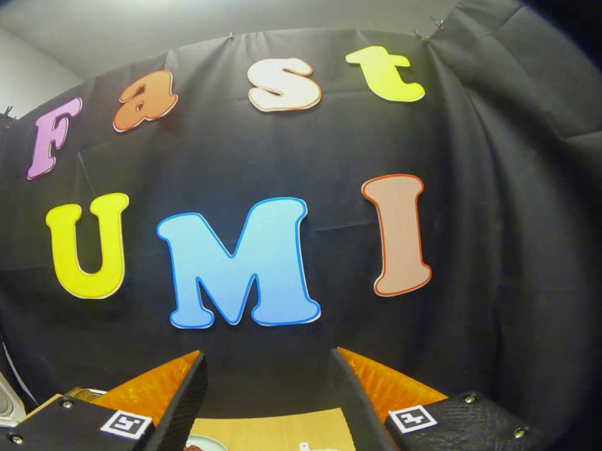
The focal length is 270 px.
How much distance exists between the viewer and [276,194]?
0.56 metres

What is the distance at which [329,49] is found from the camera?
651 mm

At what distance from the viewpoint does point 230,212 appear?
21.64 inches

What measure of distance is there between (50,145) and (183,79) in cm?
50.4

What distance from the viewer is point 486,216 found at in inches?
22.47

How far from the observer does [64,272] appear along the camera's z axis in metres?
0.48

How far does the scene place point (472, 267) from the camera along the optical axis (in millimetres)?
566

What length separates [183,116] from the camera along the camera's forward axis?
1.911ft

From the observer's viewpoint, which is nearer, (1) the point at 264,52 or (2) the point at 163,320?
(2) the point at 163,320

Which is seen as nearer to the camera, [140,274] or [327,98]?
[140,274]

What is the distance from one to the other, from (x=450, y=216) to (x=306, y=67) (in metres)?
0.59

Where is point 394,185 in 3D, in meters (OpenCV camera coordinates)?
(0.213, -0.104, 0.572)

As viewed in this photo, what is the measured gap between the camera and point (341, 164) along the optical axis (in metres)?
0.58

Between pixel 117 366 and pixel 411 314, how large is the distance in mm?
767

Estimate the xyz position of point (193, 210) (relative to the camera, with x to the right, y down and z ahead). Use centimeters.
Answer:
(-23.4, -4.1, 54.7)

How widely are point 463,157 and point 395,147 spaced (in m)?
0.21

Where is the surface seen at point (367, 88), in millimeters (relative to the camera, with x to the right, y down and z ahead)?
(195, -425, 623)

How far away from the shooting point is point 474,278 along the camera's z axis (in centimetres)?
56.3

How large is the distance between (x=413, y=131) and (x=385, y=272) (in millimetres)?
406

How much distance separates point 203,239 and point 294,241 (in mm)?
194
